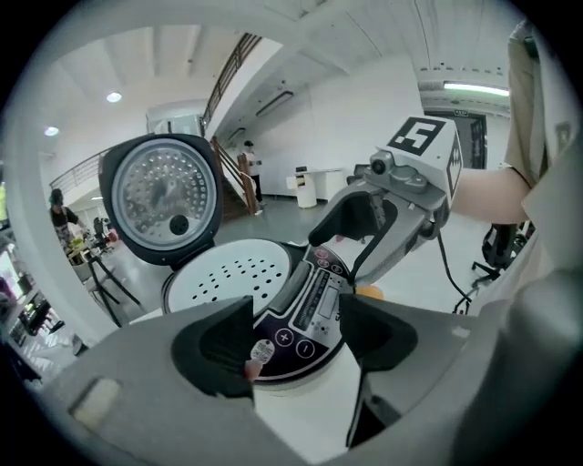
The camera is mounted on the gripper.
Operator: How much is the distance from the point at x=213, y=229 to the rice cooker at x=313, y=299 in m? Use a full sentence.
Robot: The vector from the point at x=213, y=229 to the rice cooker at x=313, y=299 has a length of 0.32m.
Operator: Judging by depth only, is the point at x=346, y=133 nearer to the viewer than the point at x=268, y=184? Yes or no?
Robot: Yes
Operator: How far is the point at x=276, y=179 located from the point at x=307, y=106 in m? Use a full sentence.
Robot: The actual distance between the point at x=276, y=179 and the point at x=307, y=106 is close to 2.17m.
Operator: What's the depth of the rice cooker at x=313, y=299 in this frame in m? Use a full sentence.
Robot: The distance from the camera to the rice cooker at x=313, y=299 is 0.13m.
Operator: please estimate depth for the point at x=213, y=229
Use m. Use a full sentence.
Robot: The distance between the camera and the point at x=213, y=229 comes out to 0.33m.
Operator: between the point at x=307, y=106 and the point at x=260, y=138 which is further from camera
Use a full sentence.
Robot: Of the point at x=307, y=106 and the point at x=260, y=138, the one with the larger depth is the point at x=260, y=138.
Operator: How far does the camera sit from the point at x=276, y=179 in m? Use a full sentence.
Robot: In camera coordinates, the point at x=276, y=179 has a depth of 3.97m.
